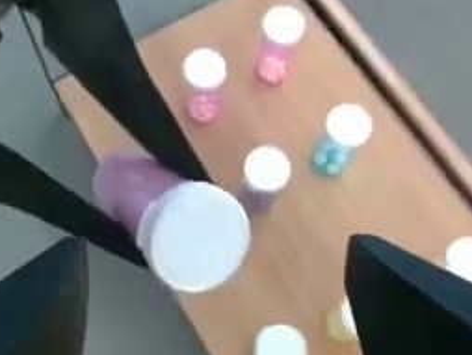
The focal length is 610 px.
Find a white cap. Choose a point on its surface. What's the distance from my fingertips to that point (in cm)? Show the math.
Where the fingertips would meet: at (232, 271), depth ~ 10.9 cm
White cap: at (279, 348), depth ~ 31.2 cm
Forward = object depth - fingertip depth = 31.2 - 10.9 = 20.3 cm
Right of the fingertips ~ 4.4 cm
Down from the fingertips ~ 7.4 cm
Straight-line distance = sqrt(forward**2 + right**2 + down**2) = sqrt(20.3**2 + 4.4**2 + 7.4**2) = 22.1 cm
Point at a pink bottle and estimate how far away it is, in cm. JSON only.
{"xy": [283, 23], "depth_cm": 38.1}
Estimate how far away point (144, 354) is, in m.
0.416
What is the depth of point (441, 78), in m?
1.361
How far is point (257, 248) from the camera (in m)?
0.394
